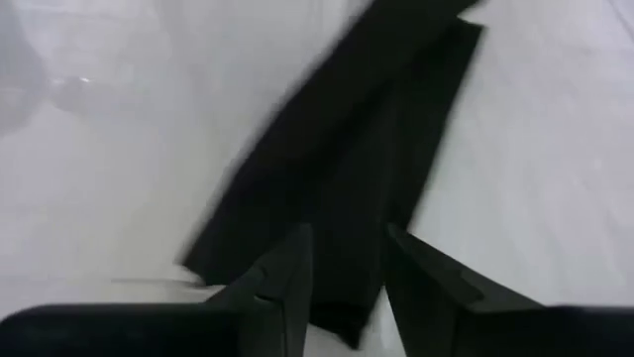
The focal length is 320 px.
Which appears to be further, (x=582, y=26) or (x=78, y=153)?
(x=582, y=26)

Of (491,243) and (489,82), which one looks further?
(489,82)

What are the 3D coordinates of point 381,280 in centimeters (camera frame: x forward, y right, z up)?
(14.8, 3.0, -4.6)

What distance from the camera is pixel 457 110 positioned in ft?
0.636

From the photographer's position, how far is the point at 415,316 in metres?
0.077

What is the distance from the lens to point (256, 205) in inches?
6.35

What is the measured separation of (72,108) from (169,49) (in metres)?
0.067

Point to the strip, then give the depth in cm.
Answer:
(346, 170), 17.2 cm

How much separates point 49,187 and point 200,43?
12.1 centimetres

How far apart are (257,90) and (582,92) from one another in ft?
0.682

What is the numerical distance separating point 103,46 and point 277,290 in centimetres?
22.1

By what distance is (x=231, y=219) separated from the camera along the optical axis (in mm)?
158

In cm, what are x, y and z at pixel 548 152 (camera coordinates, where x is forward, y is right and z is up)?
(18.3, 13.4, 1.6)

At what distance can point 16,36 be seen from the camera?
205 mm

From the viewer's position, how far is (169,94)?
7.45 inches

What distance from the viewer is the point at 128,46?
0.676 ft

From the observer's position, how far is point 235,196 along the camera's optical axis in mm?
163
